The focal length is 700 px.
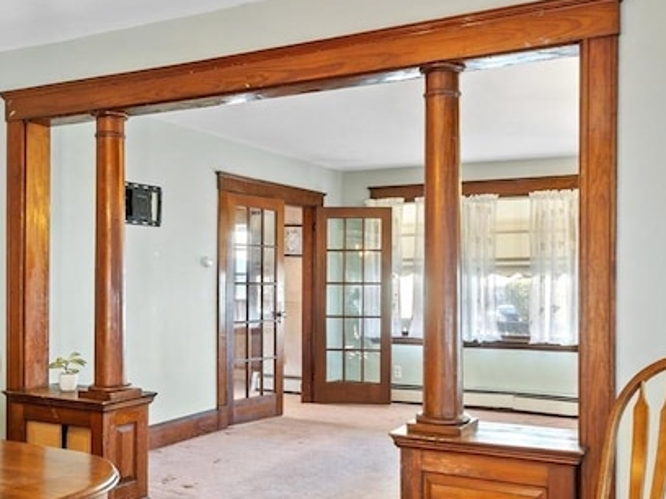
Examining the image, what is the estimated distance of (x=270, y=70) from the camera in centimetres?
296

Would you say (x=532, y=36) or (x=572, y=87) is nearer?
(x=532, y=36)

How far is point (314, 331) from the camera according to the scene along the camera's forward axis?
703 cm

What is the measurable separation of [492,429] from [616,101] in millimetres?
1259

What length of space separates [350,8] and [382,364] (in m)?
4.65

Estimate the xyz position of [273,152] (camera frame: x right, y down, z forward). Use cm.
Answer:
(-55, -90, 651)

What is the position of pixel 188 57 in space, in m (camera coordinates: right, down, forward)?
(-0.65, -0.86, 3.18)

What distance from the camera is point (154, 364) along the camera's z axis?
5136 millimetres

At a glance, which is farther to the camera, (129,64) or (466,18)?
(129,64)

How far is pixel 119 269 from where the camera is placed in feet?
11.4

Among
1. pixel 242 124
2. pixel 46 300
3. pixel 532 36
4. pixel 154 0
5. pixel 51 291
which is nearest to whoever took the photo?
pixel 532 36

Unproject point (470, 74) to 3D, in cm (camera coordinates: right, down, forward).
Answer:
(79, -100, 400)

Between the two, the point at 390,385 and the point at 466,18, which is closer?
the point at 466,18

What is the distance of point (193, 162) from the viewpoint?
5.61m

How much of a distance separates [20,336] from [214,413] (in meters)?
2.34

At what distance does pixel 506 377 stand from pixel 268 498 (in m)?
3.39

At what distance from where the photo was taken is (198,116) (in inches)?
204

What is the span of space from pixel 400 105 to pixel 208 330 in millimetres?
2403

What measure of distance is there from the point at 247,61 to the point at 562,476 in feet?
6.77

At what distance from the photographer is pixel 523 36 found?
246cm

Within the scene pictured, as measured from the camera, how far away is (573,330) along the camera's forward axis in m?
6.37

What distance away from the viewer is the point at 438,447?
246 cm

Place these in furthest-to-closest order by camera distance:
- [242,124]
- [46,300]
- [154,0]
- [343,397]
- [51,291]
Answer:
[343,397] > [242,124] > [51,291] > [46,300] > [154,0]
